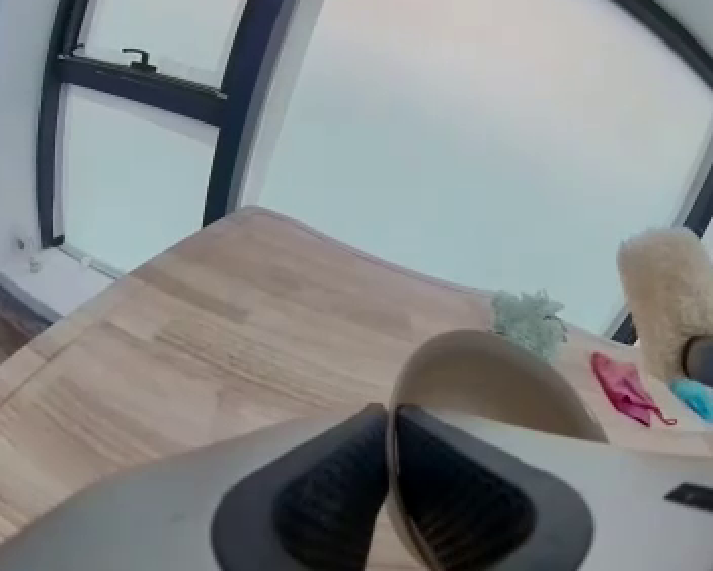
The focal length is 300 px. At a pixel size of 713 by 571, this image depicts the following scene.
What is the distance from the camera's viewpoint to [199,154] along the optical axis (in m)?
0.866

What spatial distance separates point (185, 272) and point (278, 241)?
0.192 metres

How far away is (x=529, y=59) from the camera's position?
0.663 meters

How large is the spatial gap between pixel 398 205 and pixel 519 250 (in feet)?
1.474

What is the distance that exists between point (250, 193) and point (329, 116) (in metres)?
0.370

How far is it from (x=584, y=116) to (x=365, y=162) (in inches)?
28.52

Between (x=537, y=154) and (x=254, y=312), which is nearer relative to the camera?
(x=254, y=312)

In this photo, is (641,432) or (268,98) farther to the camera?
(268,98)

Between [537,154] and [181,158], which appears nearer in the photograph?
[537,154]

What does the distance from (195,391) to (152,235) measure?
1.030 meters

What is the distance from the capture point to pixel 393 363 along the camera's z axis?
0.379 meters

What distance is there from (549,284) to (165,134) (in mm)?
1440

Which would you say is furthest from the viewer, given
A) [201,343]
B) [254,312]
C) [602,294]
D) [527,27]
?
[602,294]

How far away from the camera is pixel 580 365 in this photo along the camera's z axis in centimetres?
50.9

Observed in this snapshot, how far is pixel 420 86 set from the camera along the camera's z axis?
0.749 metres

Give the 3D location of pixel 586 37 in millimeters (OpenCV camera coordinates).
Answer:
(695, -745, 592)

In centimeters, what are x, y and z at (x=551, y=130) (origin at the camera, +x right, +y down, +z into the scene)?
(60.1, -47.0, 75.2)

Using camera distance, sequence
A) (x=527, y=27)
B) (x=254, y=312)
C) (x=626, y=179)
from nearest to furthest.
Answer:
1. (x=254, y=312)
2. (x=527, y=27)
3. (x=626, y=179)

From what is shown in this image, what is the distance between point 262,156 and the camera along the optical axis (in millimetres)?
912

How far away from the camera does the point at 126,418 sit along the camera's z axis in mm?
211

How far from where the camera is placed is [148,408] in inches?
8.91

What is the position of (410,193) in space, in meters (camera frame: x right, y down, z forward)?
(0.165, -0.286, 0.903)

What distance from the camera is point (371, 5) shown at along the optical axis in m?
0.654
